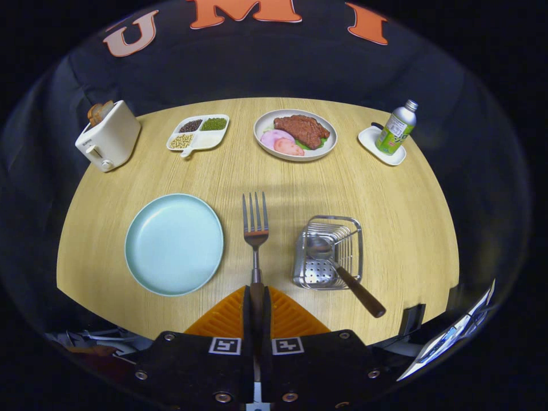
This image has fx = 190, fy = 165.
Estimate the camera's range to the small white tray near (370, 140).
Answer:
It's 42.3 cm away.
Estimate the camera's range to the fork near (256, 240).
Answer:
It's 17.5 cm away.
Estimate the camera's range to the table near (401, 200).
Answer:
It's 35.0 cm away.
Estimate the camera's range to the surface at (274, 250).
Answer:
It's 29.6 cm away.
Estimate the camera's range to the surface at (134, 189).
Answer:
It's 35.4 cm away.
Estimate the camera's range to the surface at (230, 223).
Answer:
It's 31.9 cm away.
